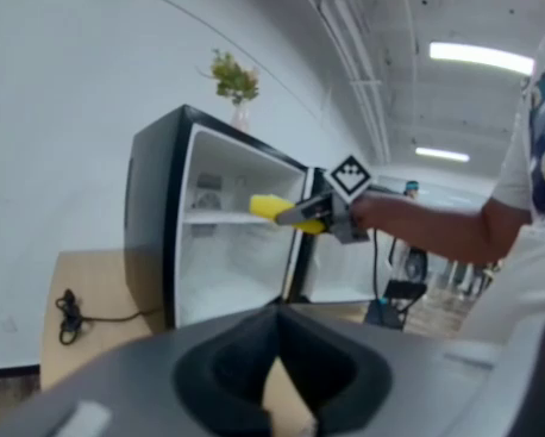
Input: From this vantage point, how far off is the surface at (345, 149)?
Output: approx. 281.7 centimeters
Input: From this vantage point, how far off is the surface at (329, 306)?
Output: approx. 63.5 centimeters
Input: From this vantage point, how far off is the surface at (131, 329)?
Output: approx. 33.8 centimeters
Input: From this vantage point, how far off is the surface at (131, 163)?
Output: approx. 40.5 centimeters
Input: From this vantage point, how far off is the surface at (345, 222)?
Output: approx. 30.3 centimeters
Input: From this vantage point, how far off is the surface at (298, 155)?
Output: approx. 173.1 centimeters
